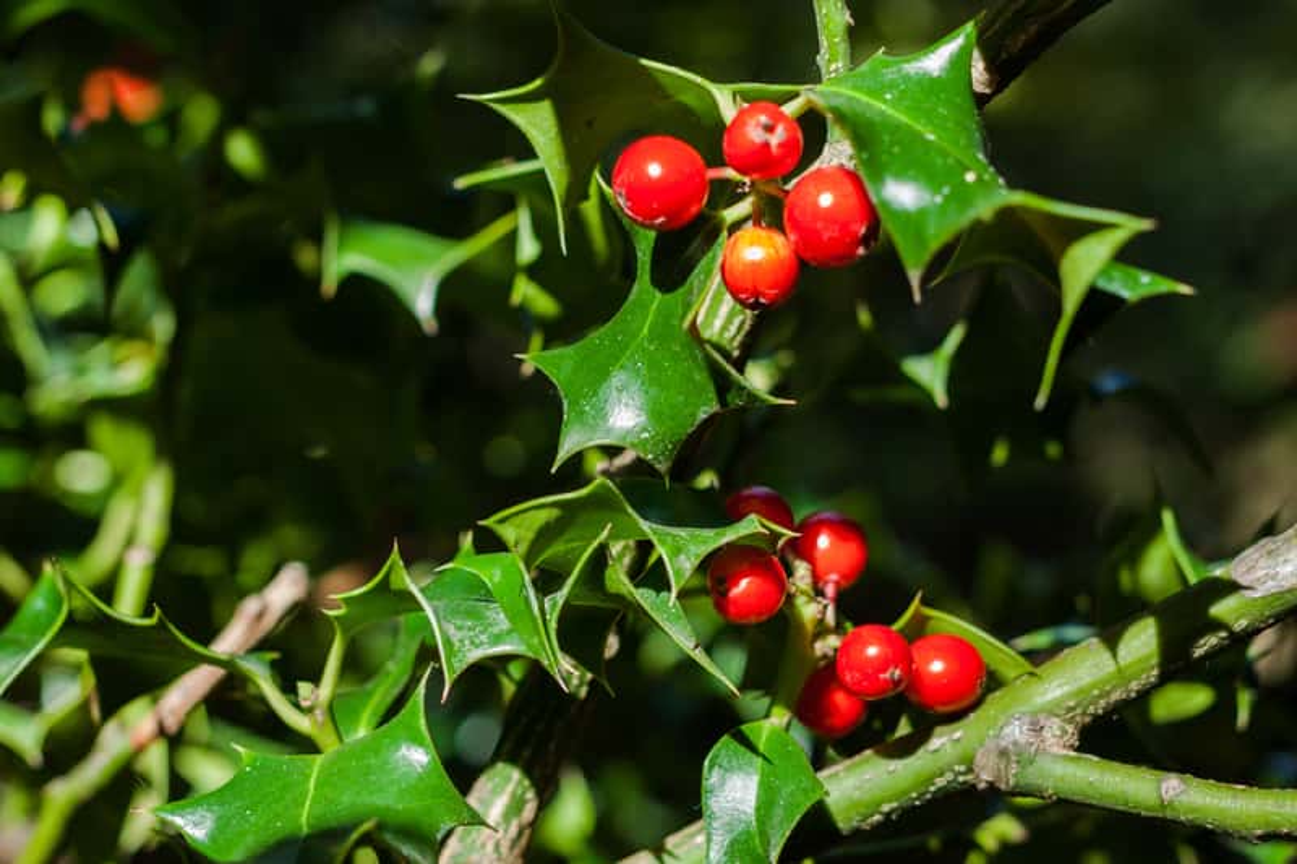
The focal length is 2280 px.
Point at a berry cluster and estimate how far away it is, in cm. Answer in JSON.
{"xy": [860, 645], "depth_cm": 22.5}
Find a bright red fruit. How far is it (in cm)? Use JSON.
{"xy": [660, 182], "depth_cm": 21.3}
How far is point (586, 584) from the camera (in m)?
0.22
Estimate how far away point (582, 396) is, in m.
0.22
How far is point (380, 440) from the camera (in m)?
0.32
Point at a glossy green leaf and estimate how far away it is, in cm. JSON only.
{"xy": [328, 793], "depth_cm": 21.9}
